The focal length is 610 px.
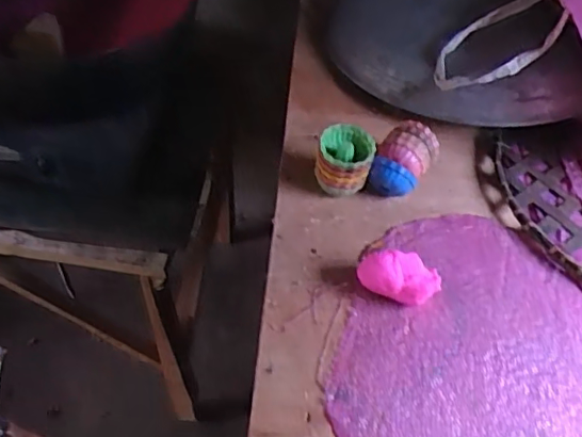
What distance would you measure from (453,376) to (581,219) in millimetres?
277

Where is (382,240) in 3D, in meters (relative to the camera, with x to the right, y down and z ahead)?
(0.104, 0.025, 0.695)

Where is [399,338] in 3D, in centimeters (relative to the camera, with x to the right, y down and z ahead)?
(11.0, 12.2, 62.0)

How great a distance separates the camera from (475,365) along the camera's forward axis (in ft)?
1.981

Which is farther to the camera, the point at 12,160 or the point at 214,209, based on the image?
the point at 214,209

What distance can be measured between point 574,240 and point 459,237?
129mm

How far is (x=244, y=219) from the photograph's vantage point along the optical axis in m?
1.829

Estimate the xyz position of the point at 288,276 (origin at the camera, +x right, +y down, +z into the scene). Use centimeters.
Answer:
(-0.3, 6.3, 65.8)

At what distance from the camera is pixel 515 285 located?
2.208 ft

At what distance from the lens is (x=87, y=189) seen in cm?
104.1

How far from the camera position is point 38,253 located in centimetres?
98.0

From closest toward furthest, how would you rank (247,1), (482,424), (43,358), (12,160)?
1. (482,424)
2. (12,160)
3. (247,1)
4. (43,358)

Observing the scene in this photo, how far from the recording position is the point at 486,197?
0.759 meters

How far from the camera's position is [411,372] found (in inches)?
23.52

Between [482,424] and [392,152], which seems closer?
[482,424]

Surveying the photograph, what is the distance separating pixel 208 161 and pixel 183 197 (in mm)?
597

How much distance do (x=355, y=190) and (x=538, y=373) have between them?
277 millimetres

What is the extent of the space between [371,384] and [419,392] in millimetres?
47

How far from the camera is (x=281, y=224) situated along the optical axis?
0.702m

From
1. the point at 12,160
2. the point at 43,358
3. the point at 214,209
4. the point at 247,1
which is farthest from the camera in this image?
the point at 214,209

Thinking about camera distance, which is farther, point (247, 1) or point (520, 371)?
point (247, 1)

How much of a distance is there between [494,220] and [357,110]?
243 millimetres

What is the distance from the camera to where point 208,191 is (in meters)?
1.754
